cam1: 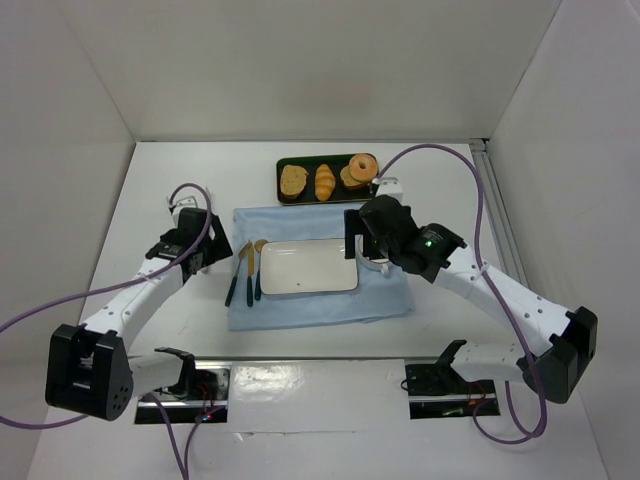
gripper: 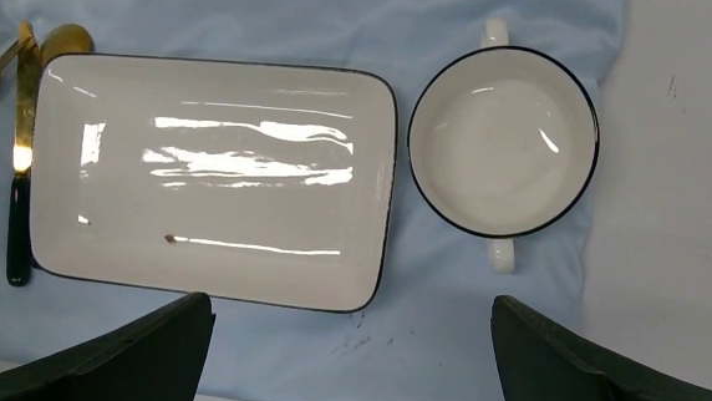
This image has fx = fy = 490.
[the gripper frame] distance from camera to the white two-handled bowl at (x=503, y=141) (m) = 0.311
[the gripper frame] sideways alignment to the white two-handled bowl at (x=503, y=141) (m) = 0.091 right
